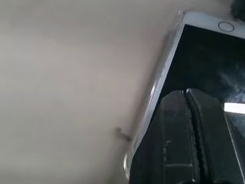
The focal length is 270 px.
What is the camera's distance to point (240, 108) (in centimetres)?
13.4

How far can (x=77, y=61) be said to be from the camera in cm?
15.0

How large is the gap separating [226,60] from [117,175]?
0.097m

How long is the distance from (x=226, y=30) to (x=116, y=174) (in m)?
0.126

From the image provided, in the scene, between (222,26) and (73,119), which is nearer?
(73,119)

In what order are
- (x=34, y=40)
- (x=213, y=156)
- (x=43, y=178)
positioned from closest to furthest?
(x=213, y=156)
(x=43, y=178)
(x=34, y=40)

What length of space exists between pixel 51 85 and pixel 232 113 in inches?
3.56

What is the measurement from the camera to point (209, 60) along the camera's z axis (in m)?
0.155

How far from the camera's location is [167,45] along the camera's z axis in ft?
0.543

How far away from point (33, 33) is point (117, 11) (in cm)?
5.8

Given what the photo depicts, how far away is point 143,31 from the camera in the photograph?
0.175m

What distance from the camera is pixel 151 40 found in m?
0.170

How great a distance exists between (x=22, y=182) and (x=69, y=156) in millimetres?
18

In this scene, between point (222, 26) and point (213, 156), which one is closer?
point (213, 156)

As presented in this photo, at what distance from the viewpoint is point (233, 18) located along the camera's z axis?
0.650 feet

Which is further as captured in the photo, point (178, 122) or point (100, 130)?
point (100, 130)

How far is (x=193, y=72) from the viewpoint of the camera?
148 mm

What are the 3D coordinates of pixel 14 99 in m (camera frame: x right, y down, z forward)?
(-0.048, 0.003, 0.129)

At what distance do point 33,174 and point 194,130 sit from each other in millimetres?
67

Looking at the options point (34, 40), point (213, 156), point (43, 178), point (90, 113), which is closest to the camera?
point (213, 156)

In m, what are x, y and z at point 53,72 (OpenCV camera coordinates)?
(-0.035, -0.010, 0.143)

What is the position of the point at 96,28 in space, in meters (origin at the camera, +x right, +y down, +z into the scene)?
(-0.016, -0.040, 0.172)

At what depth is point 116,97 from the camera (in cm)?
13.5
